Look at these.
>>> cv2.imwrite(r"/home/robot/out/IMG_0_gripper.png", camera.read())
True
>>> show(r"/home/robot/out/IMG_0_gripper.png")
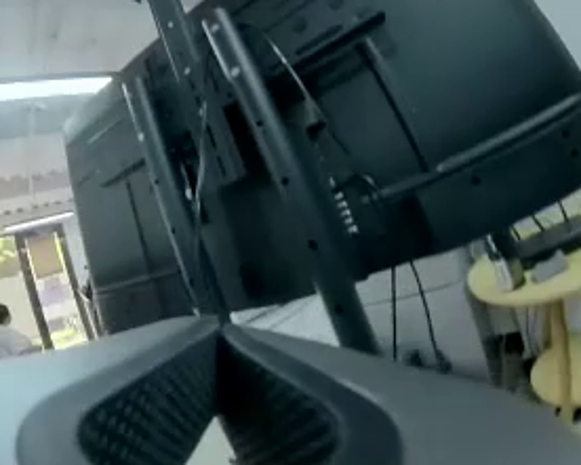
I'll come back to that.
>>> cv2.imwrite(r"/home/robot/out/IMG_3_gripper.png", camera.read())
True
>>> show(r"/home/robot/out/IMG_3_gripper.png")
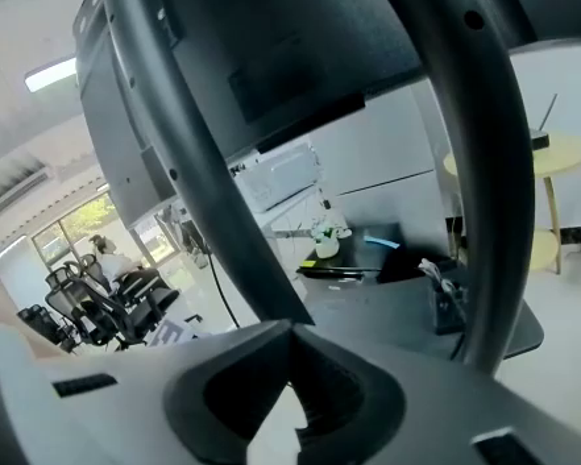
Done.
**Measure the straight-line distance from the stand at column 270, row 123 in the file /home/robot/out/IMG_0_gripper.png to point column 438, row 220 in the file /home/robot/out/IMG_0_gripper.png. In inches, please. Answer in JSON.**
{"value_in": 11.4}

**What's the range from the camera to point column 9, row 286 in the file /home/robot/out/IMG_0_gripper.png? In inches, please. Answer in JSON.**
{"value_in": 154.3}

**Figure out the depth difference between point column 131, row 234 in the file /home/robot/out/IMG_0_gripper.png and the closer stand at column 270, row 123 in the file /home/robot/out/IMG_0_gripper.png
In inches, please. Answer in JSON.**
{"value_in": 11.9}

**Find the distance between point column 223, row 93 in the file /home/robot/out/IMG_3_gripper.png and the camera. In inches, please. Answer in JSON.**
{"value_in": 7.6}

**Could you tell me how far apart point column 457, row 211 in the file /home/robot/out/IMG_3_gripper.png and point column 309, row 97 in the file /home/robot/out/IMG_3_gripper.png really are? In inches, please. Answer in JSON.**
{"value_in": 57.1}

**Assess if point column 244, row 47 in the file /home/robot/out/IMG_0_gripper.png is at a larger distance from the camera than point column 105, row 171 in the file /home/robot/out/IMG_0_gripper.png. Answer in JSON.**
{"value": false}

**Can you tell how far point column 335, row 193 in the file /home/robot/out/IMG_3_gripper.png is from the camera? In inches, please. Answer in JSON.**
{"value_in": 42.6}

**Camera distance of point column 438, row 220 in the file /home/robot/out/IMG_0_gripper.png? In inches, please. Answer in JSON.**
{"value_in": 19.0}

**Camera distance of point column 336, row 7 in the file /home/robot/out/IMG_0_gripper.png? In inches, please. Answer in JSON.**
{"value_in": 16.3}

